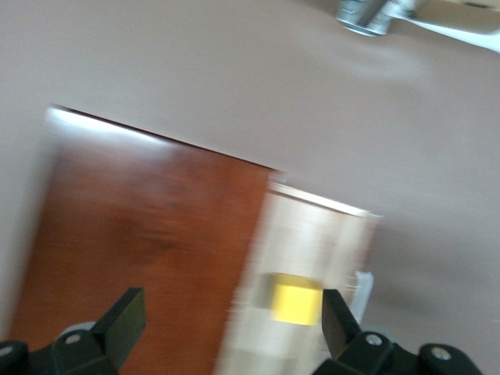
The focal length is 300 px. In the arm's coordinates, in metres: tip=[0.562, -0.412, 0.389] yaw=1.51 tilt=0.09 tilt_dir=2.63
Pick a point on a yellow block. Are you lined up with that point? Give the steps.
Yellow block: pixel (298, 294)
Where the gripper would land: (237, 243)
Gap right in the picture ≈ 0.079 m
Gap up in the picture ≈ -0.081 m
Picture right, in the arm's axes = (cos(yaw), sin(yaw)) = (cos(1.51), sin(1.51)) = (0.061, 0.998)
Picture up, in the arm's axes = (-sin(yaw), cos(yaw)) = (-0.998, 0.061)
Move = gap right * picture right + gap up * picture up = 0.079 * (0.061, 0.998) + (-0.081) * (-0.998, 0.061) = (0.086, 0.074) m
Target = tip + move = (0.562, -0.412) + (0.086, 0.074) = (0.648, -0.338) m
Distance to move = sqrt(0.086^2 + 0.074^2) = 0.113 m
Lined up (within 0.02 m)? 0.113 >= 0.02, so no
